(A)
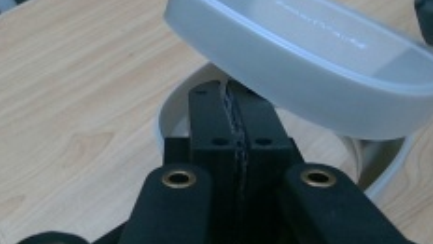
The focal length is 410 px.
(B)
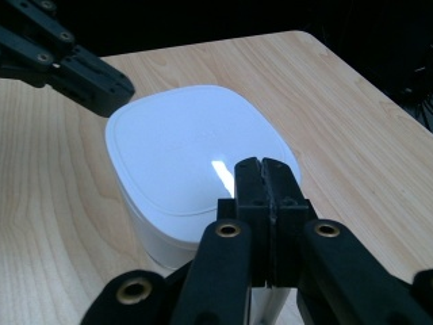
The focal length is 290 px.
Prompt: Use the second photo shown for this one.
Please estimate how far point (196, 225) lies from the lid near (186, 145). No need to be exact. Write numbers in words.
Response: Five centimetres.

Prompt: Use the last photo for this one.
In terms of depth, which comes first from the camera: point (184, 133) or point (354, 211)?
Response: Point (184, 133).

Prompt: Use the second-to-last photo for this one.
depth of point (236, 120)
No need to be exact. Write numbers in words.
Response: Ten centimetres.

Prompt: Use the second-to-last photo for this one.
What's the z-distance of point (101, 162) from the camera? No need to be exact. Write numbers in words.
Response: Twenty-five centimetres.

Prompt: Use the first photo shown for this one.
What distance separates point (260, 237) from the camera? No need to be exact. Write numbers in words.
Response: Nine centimetres.

